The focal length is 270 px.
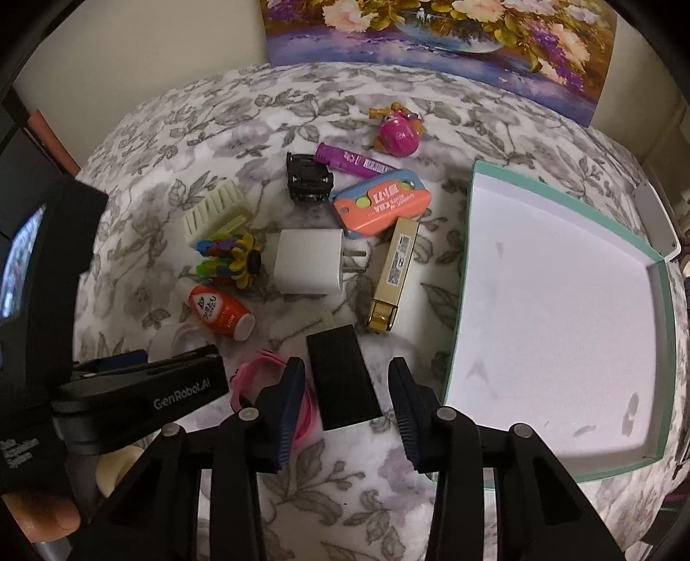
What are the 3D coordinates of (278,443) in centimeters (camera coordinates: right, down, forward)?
(-1.9, 4.2, 6.7)

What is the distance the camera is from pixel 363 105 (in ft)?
0.798

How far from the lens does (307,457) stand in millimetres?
144

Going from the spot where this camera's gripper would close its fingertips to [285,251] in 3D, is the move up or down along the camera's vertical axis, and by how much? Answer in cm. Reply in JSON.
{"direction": "up", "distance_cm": 6.5}

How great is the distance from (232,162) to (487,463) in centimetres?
31.1

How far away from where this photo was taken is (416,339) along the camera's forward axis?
0.164m

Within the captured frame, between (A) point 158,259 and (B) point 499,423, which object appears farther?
(A) point 158,259

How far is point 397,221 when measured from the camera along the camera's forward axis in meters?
0.173

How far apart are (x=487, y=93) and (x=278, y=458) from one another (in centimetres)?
45.5

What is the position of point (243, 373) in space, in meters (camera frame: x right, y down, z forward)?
(-0.063, 0.048, 0.153)

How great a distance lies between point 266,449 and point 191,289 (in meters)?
0.150

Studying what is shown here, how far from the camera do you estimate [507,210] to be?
187 millimetres

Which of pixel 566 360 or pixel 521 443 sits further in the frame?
pixel 566 360

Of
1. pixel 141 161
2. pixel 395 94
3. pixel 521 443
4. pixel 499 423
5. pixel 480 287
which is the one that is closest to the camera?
pixel 521 443

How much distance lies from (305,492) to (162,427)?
0.113m

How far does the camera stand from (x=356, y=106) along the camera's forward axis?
244 millimetres

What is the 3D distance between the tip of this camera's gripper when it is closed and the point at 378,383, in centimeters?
3.9

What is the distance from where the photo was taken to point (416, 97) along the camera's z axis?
254mm

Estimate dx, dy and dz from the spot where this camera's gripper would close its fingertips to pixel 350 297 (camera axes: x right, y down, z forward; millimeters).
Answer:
(3, -36, 49)

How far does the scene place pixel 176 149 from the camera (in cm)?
26.9

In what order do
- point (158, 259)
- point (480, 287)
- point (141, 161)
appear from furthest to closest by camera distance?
1. point (141, 161)
2. point (158, 259)
3. point (480, 287)

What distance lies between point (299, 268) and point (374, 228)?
5.9cm

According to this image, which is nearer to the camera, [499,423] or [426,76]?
[499,423]

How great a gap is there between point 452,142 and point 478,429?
0.859 ft

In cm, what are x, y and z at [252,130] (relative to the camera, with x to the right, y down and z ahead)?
(-10.4, -19.0, 24.8)

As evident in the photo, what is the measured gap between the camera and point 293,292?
17.4cm

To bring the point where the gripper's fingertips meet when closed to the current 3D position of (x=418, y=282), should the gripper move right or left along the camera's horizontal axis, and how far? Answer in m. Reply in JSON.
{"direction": "right", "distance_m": 0.050}
